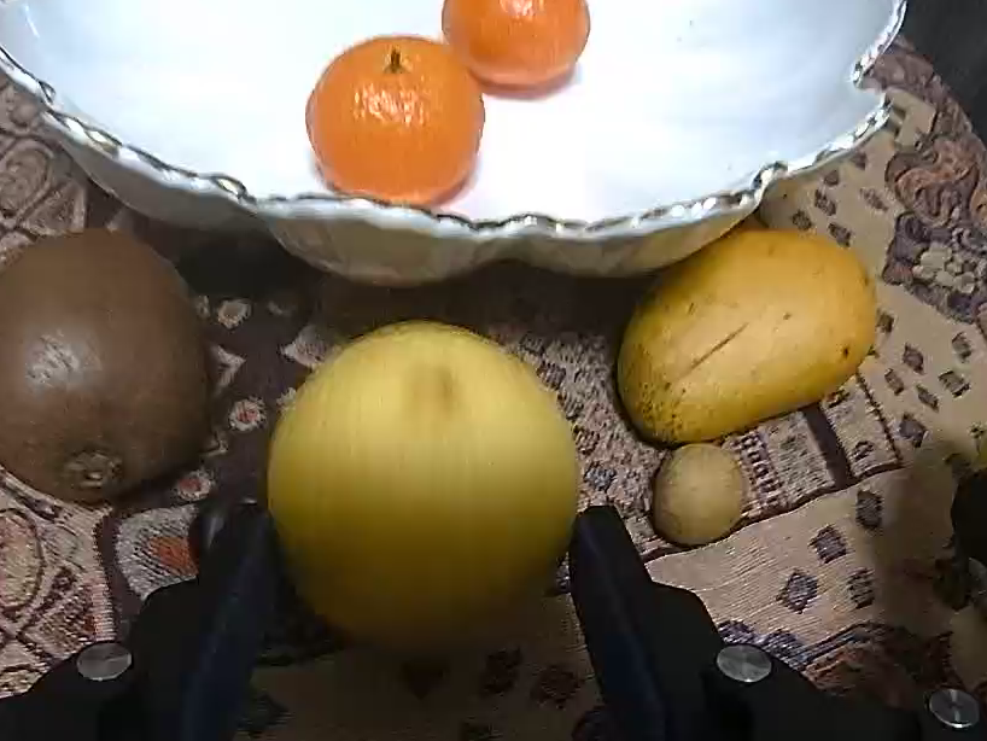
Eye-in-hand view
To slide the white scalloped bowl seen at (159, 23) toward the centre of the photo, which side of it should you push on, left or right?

Left.

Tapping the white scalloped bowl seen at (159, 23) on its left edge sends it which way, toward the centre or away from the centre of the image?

Toward the centre.

